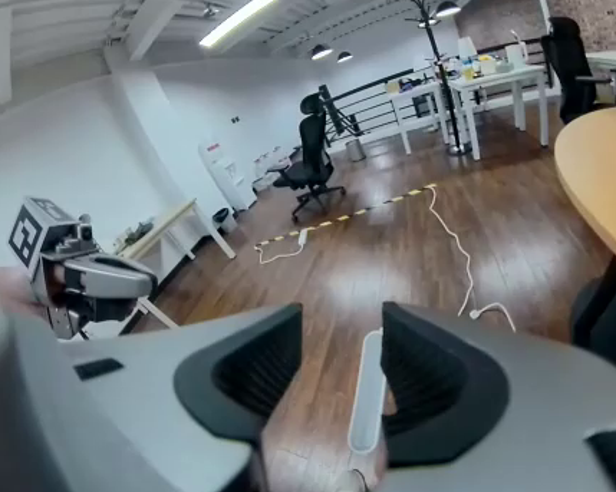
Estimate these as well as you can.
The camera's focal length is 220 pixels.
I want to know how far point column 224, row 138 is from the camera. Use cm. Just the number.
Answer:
321.1
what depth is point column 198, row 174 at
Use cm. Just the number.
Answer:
271.1
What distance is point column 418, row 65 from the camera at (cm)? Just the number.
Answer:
160.3
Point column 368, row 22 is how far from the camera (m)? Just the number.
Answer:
3.564
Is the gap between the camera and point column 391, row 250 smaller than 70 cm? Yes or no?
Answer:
No
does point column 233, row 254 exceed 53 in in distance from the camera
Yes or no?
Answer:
Yes
